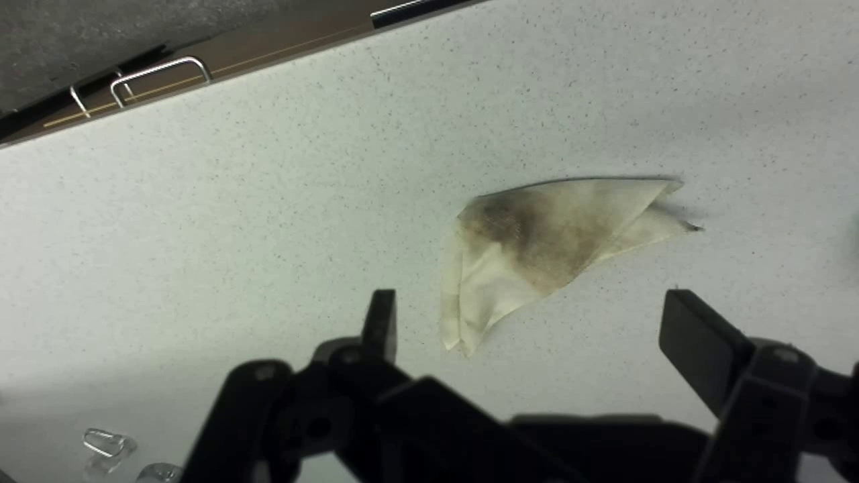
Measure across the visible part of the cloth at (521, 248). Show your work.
True span ≈ 21.0 cm
Endpoints: (442, 293), (647, 179)
Apparent span = √((647 - 442)² + (293 - 179)²) = 235 px
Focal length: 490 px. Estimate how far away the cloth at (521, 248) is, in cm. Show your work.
Distance from the camera = focal length × true span / apparent span = 490 × 21.0 / 235 = 43.8 cm
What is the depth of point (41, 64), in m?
1.25
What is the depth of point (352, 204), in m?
0.44
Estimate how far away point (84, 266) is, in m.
0.49
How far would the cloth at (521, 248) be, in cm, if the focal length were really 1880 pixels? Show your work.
Distance from the camera = focal length × true span / apparent span = 1880 × 21.0 / 235 = 168.0 cm
